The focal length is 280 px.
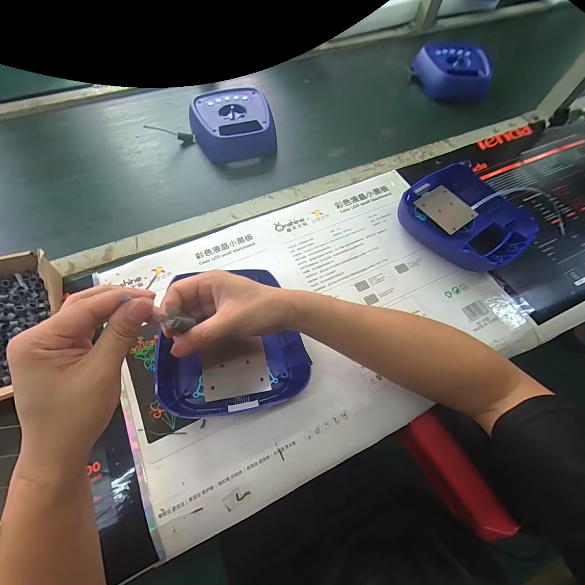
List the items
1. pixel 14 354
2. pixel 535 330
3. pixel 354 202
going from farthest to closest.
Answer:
pixel 354 202 → pixel 535 330 → pixel 14 354

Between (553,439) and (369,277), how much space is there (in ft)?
0.86

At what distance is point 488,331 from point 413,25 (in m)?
0.97

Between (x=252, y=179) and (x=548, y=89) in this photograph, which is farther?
(x=548, y=89)

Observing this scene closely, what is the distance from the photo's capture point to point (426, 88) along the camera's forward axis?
74.6cm

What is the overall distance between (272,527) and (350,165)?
25.10 inches

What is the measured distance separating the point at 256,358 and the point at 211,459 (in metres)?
0.12

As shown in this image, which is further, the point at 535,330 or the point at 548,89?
the point at 548,89

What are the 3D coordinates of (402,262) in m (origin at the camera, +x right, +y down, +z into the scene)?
(0.171, -0.044, 0.448)

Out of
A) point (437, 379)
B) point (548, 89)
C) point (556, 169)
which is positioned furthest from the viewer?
point (548, 89)

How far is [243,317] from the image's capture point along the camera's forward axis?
0.870 feet

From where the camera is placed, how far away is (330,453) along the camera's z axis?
0.31m

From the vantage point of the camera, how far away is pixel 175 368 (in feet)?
1.03

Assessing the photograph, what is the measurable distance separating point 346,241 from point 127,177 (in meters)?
0.41

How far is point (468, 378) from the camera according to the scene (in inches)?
10.86

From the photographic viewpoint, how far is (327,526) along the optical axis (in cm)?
40.1

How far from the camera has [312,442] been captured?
0.31 meters

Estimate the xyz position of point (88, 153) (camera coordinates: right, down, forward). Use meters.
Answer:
(-0.398, -0.267, 0.539)

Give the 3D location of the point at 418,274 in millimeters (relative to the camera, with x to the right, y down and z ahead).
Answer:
(192, -26, 439)

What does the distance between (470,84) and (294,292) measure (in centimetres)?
74.3

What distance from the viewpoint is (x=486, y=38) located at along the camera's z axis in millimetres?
914

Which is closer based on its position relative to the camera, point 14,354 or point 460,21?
point 14,354

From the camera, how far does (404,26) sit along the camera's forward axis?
88.7 centimetres
